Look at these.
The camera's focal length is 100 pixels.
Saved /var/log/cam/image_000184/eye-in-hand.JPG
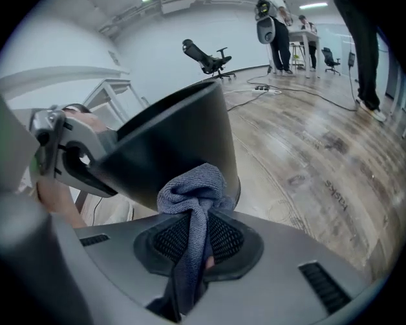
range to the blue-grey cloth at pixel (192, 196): 10.3 centimeters
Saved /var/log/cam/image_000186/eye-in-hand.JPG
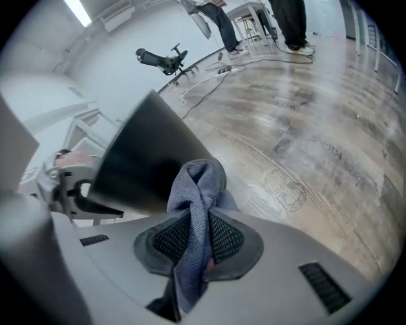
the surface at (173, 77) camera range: 252.6 centimeters
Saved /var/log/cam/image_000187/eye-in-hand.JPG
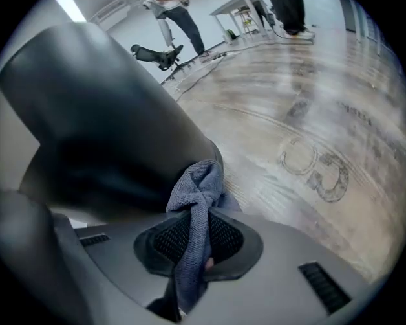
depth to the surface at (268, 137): 14.5 centimeters
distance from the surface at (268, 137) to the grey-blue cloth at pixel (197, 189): 14.1 centimeters
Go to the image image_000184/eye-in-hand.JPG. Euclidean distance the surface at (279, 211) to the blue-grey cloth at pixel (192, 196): 22.3 centimeters
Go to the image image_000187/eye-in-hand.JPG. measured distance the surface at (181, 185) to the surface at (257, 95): 26.8 centimeters
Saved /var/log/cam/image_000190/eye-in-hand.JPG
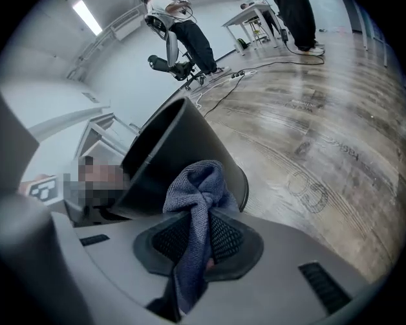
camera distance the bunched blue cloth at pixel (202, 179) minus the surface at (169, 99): -270.8 centimeters
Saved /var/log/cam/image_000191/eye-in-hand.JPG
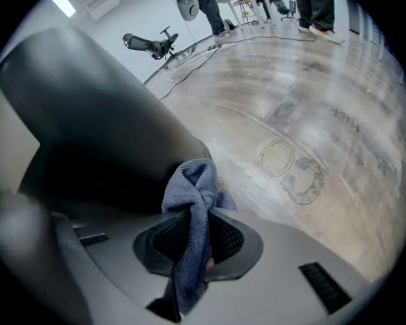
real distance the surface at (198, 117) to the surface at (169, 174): 19.6 centimeters
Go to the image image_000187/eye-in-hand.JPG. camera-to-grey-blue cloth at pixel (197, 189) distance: 10.4 centimeters
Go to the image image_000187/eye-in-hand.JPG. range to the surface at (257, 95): 19.9 centimeters
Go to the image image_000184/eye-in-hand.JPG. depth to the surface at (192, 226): 9.3 centimeters
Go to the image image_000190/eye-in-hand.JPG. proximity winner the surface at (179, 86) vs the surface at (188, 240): The surface at (188, 240)
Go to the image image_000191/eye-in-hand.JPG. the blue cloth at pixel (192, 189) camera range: 10.2 centimeters
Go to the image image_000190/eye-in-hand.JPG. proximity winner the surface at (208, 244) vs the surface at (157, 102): The surface at (208, 244)
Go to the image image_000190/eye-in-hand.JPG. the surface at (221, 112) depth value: 53.4 centimeters
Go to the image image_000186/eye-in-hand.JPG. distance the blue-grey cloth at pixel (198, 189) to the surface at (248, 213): 17.4 centimeters
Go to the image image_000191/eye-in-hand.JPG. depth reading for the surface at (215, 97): 25.3 centimeters
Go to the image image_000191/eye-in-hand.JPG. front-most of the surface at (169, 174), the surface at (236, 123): The surface at (169, 174)
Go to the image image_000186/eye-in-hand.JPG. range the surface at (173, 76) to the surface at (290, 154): 382.4 centimeters
